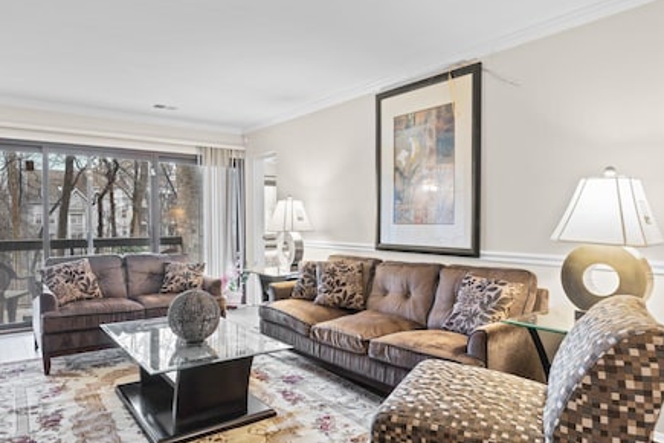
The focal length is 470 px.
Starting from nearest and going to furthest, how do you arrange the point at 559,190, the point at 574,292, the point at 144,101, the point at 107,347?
the point at 574,292
the point at 559,190
the point at 107,347
the point at 144,101

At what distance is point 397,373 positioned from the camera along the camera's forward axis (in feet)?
9.51

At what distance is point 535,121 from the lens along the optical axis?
3175 mm

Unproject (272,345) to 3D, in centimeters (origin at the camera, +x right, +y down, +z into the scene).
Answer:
(-37, 77, 287)

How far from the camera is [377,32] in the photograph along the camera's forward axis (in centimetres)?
316

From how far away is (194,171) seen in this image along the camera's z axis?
19.8 feet

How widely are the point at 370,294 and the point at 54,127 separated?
12.3 feet

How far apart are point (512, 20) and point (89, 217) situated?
473 centimetres

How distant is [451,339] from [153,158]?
4334 millimetres

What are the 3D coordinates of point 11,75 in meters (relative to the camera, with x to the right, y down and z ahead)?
(-2.74, -1.25, 3.84)

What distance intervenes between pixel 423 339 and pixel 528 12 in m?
2.08

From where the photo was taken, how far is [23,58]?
11.3 feet

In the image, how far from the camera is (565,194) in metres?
3.02

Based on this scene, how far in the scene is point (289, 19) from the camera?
9.53 feet

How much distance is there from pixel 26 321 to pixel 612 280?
5.46m

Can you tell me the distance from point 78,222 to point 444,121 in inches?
164

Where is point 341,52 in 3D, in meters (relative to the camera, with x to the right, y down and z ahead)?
(0.06, -1.27, 3.52)

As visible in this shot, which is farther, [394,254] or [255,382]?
[394,254]

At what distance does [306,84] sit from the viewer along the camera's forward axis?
435 cm

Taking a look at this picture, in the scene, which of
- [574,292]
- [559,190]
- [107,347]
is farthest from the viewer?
[107,347]

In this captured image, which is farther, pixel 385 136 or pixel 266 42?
pixel 385 136

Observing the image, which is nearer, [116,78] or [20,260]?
[116,78]

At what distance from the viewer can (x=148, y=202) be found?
571cm
